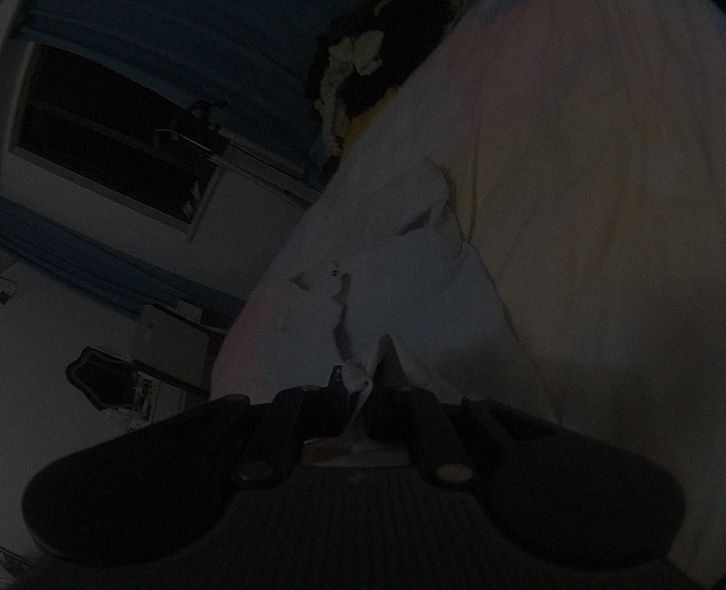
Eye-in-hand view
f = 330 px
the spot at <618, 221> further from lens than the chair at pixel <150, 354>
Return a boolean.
false

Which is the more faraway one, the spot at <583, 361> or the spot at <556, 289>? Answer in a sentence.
From the camera's viewpoint, the farther of the spot at <583, 361> and the spot at <556, 289> is the spot at <556, 289>.

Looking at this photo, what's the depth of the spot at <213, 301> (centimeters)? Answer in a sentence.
The distance from the camera to the spot at <213, 301> is 196.8 cm.

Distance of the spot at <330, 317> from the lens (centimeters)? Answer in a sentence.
Looking through the camera, the spot at <330, 317> is about 43.0 cm away.

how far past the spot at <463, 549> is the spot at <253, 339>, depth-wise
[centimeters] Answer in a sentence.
The spot at <253, 339> sits deeper in the scene than the spot at <463, 549>, by 53.7 cm.

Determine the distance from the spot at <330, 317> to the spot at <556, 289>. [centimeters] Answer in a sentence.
Measured in 3D, the distance from the spot at <330, 317> to the spot at <556, 289> is 28.5 cm.

